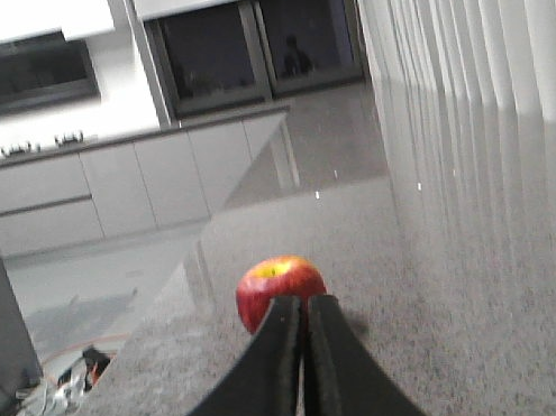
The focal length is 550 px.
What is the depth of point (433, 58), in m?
1.939
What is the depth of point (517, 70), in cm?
120.3
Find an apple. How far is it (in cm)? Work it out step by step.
Location: (289, 274)
Endpoints: (237, 308), (314, 266)
Apparent size = √((314 - 237)² + (308 - 266)²) = 88 px
Physical size ≈ 6.7 cm
Distance = focal length × physical size / apparent size = 550 × 6.7 / 88 = 41.9 cm
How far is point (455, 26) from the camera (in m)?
1.574
